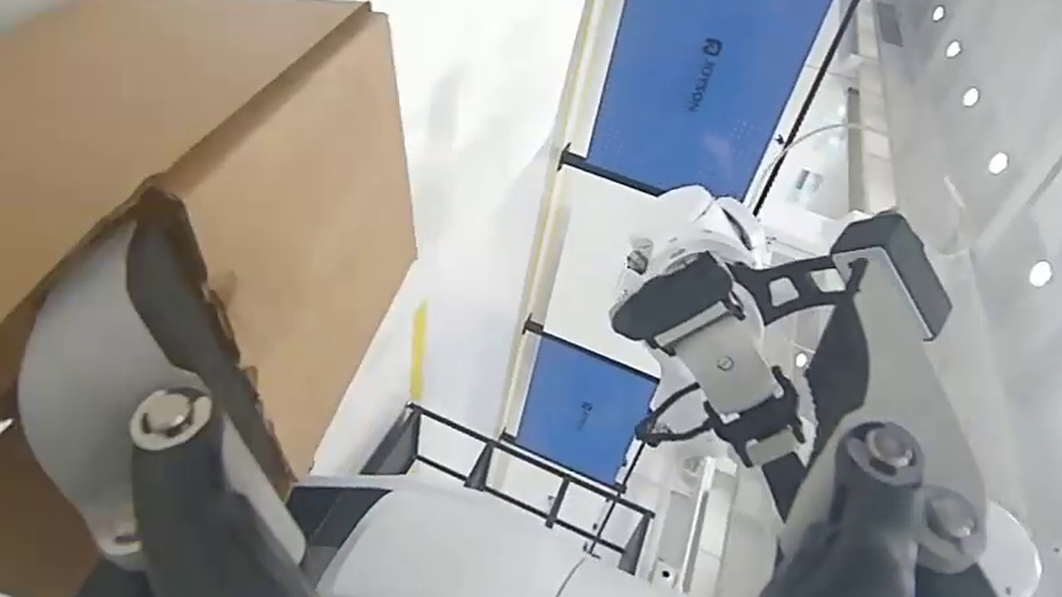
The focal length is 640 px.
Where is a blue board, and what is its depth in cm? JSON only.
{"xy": [727, 7], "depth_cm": 294.3}
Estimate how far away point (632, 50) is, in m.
3.252
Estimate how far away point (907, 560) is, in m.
0.069
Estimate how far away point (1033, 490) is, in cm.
472.3
